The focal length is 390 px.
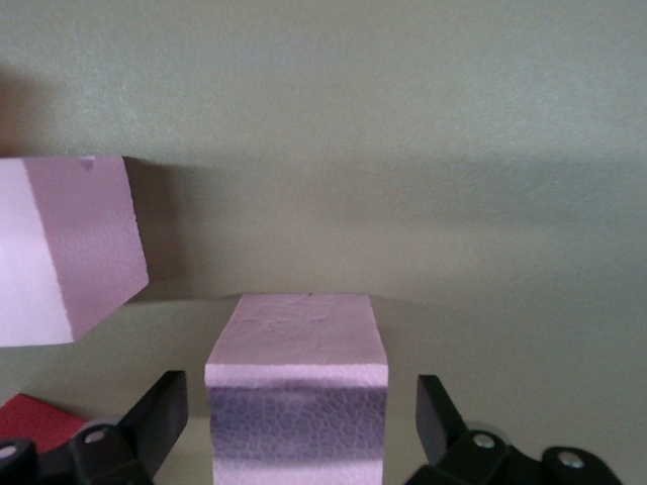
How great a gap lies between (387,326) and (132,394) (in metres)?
0.134

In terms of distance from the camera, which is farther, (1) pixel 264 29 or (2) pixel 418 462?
(2) pixel 418 462

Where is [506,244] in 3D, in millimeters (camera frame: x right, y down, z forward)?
(84, -1, 182)

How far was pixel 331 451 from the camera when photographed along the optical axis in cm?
13.0

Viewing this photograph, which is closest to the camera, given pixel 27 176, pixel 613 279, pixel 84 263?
pixel 27 176

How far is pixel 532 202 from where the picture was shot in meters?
0.177

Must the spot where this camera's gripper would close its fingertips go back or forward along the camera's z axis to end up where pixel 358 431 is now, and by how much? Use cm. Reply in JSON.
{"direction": "back", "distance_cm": 3.6}

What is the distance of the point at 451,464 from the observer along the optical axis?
9.2 centimetres

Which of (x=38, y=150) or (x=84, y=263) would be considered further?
(x=38, y=150)

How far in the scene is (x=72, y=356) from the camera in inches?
7.57

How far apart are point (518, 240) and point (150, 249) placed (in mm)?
170

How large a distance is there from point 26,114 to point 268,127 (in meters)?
0.102

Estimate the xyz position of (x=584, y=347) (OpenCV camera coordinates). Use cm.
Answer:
(13.0, 5.1, 19.6)

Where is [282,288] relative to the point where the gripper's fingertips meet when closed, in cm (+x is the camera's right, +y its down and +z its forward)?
(-1.0, -4.3, 2.1)

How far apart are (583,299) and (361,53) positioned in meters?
0.156

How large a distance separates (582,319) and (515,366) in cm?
4.0

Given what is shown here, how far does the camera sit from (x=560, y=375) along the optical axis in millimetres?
199

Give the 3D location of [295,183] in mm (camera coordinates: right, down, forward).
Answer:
(-14, -28, 174)

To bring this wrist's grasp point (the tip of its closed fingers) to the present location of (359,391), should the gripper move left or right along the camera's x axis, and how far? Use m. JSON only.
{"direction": "right", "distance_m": 0.021}

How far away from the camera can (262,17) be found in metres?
0.157

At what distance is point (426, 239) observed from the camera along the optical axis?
181 mm

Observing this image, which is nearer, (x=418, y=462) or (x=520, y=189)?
(x=520, y=189)

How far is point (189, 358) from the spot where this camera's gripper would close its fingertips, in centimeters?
6.5

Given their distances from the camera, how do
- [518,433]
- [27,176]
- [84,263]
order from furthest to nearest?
[518,433]
[84,263]
[27,176]

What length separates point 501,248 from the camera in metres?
0.182

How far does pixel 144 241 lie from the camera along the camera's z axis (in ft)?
0.587

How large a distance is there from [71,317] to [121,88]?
0.317 ft
